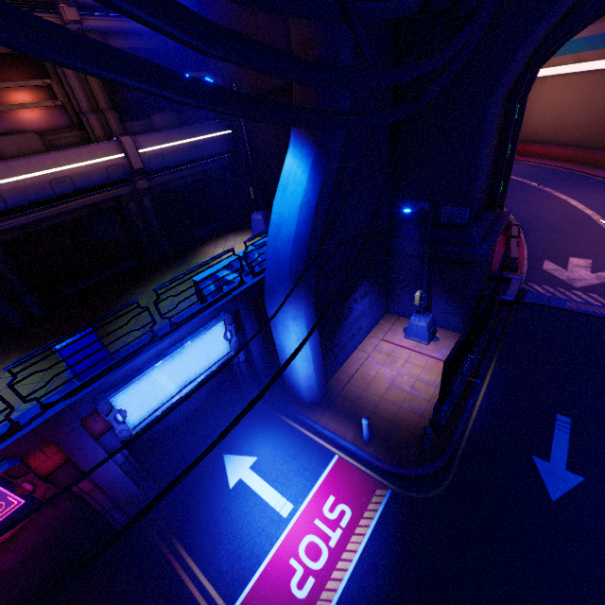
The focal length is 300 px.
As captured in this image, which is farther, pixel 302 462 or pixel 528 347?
pixel 528 347

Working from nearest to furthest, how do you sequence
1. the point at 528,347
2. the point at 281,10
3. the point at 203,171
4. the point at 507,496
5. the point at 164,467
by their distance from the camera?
1. the point at 281,10
2. the point at 507,496
3. the point at 164,467
4. the point at 528,347
5. the point at 203,171

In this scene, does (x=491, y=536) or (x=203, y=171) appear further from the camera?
(x=203, y=171)

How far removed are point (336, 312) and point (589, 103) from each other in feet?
122

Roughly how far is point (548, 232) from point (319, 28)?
66.1 ft

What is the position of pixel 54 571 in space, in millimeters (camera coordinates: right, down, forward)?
(-6418, 6956, 7824)

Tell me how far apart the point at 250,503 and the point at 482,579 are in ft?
19.3

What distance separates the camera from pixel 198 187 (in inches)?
559

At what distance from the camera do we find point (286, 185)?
27.2 ft

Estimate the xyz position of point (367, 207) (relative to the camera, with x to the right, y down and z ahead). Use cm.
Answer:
(230, -337, 1073)

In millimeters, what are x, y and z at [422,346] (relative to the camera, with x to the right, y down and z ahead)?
(4985, 1832, 12609)

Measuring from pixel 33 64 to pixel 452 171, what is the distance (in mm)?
13592

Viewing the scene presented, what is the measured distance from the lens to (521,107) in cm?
1189

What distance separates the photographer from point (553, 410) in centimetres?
968

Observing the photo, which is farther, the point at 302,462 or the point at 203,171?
the point at 203,171

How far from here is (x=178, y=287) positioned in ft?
35.4

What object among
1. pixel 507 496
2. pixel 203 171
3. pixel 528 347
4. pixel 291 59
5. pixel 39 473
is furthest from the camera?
pixel 203 171

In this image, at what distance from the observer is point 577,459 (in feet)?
27.6

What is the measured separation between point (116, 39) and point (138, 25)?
0.97m

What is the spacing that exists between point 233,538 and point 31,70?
14.8 meters

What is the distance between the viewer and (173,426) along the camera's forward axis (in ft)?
31.6

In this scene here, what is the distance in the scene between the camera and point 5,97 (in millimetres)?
8867

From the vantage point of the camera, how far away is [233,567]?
755cm
